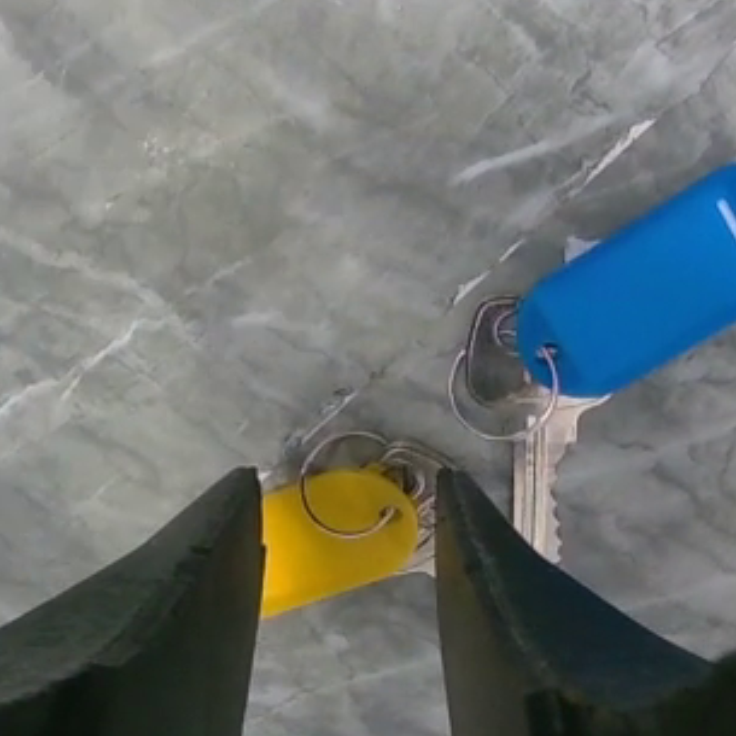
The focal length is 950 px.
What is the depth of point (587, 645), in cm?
8.0
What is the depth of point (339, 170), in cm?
14.4
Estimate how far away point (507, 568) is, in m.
0.102
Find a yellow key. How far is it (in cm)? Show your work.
Location: (314, 565)
Edges: (311, 476), (348, 590)
Span in the image = sqrt((348 - 311)^2 + (590 - 476)^2) = 120 px
Actual span ≈ 2.1 cm
Depth = focal length * actual span / span in the image = 950 * 2.1 / 120 = 16.6 cm
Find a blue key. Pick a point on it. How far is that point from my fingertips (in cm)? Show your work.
Where the fingertips would meet: at (343, 492), depth ≈ 14.9 cm
Blue key: at (732, 244), depth ≈ 14.0 cm
Forward = object depth - fingertip depth = 14.0 - 14.9 = -0.9 cm
Right of the fingertips ≈ 5.8 cm
Down from the fingertips ≈ -3.7 cm
Straight-line distance = sqrt(forward^2 + right^2 + down^2) = sqrt((-0.9)^2 + 5.8^2 + (-3.7)^2) = 6.9 cm
